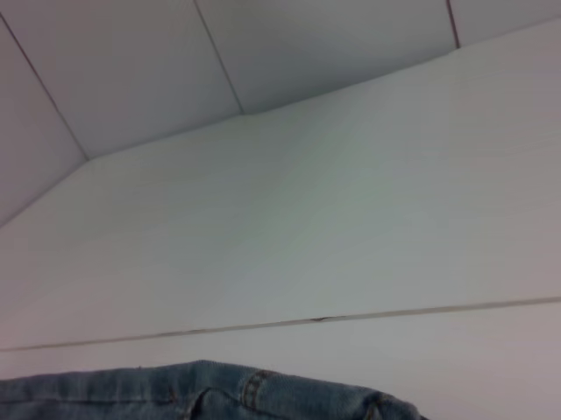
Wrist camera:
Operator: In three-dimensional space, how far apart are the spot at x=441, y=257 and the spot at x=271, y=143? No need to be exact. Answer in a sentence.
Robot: In the real scene, the spot at x=441, y=257 and the spot at x=271, y=143 are separated by 42 cm, point to point.
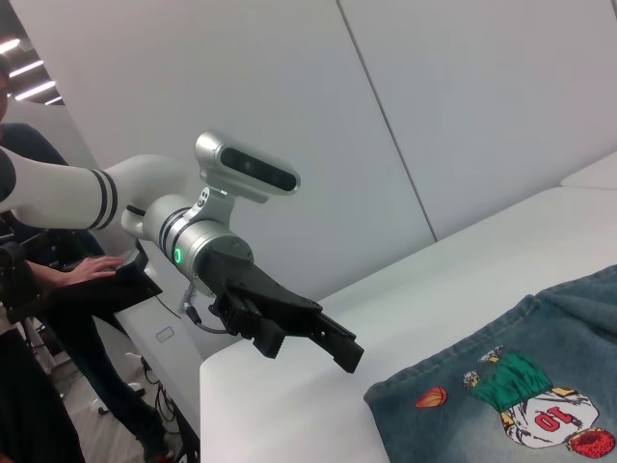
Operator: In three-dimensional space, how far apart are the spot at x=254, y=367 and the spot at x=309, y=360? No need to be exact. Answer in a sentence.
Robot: In the real scene, the spot at x=254, y=367 and the spot at x=309, y=360 are separated by 9 cm, point to point.
